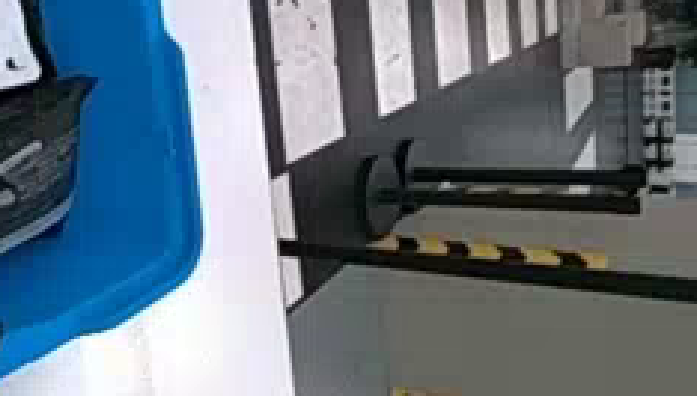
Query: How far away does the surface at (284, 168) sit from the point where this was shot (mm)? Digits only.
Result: 2001
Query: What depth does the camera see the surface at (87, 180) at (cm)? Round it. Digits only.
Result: 32
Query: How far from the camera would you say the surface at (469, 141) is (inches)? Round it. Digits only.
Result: 147
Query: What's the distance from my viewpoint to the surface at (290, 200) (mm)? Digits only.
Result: 2037
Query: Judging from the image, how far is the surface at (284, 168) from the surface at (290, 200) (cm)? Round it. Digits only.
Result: 11
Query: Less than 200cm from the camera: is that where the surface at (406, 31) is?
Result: no
